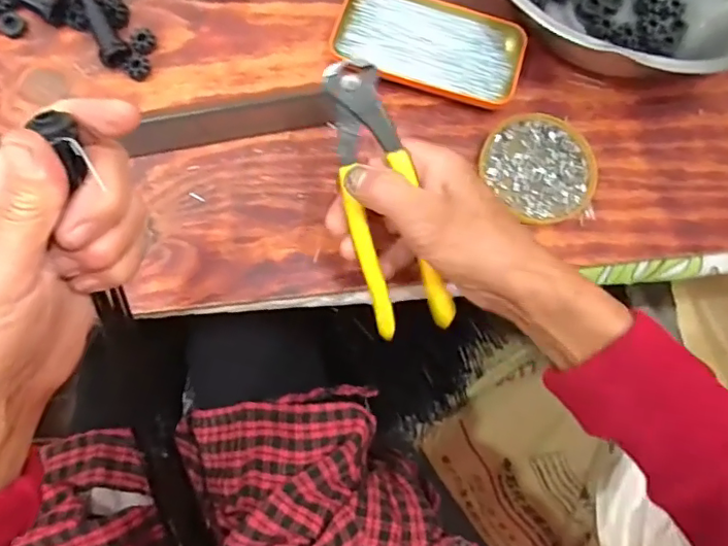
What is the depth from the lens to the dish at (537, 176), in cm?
42.5
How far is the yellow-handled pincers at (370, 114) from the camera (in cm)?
34.4
